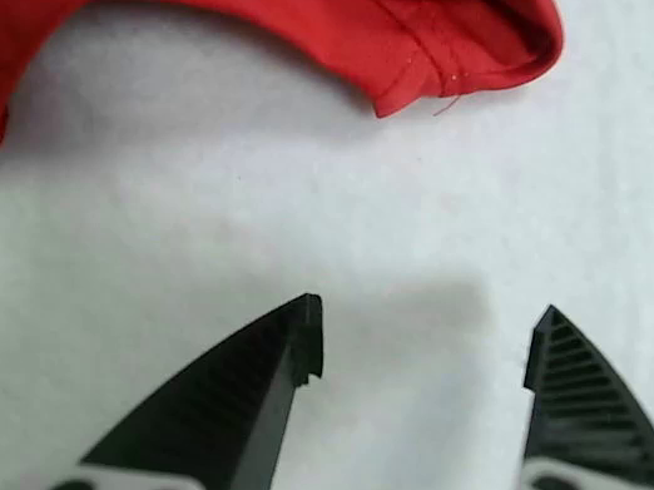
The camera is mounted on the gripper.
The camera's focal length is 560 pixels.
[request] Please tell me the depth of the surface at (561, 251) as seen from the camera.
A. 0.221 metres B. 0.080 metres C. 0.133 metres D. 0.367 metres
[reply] C. 0.133 metres
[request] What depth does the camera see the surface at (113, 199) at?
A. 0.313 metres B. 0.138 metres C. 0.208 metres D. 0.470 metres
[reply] B. 0.138 metres
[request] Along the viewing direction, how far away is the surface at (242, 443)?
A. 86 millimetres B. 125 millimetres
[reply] A. 86 millimetres
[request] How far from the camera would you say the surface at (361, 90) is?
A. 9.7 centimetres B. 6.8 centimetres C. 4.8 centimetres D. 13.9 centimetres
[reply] D. 13.9 centimetres
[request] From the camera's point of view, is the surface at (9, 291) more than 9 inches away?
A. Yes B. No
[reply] B. No
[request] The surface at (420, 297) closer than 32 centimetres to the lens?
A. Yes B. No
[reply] A. Yes
